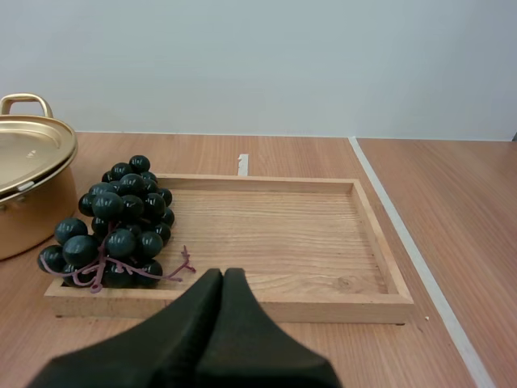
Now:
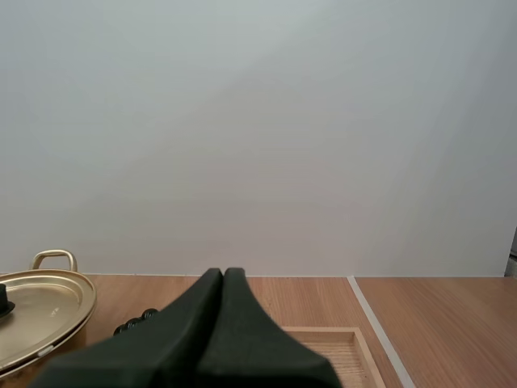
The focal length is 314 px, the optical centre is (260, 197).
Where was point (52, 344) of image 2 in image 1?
[32, 180]
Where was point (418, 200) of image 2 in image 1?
[441, 47]
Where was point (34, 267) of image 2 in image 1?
[3, 112]
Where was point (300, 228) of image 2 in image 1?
[301, 80]
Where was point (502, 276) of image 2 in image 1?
[509, 140]
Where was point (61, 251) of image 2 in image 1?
[31, 96]
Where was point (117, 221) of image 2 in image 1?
[93, 68]
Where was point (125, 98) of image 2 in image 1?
out of view
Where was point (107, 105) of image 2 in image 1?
out of view
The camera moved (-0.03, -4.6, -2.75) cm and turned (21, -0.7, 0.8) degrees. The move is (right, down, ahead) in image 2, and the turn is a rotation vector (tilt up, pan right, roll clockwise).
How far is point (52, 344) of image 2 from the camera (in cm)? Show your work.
Match in image 1: (32, 180)
Lens distortion: small
With the camera's turn undone = (32, 180) rotated by (-21, 0.7, -0.8) degrees = (27, 301)
Disparity in y = 301 - 344 = -43 px
Pixels from centre = 301 - 197 = 104 px
Depth = (focal length * move down - pixels from centre * move ahead) / disparity = (314 * (-4.6) - 104 * (-2.75)) / (-43) = (-1444.4 - (-286)) / (-43) = -1158.4 / (-43) = 26.9 cm
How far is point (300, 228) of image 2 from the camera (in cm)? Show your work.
Match in image 1: (301, 80)
Lens distortion: small
With the camera's turn undone = (301, 80) rotated by (-21, 0.7, -0.8) degrees = (301, 199)
Disparity in y = 199 - 228 = -29 px
Pixels from centre = 199 - 197 = 2 px
Depth = (focal length * move down - pixels from centre * move ahead) / disparity = (314 * (-4.6) - 2 * (-2.75)) / (-29) = (-1444.4 - (-5.5)) / (-29) = -1438.9 / (-29) = 49.6 cm
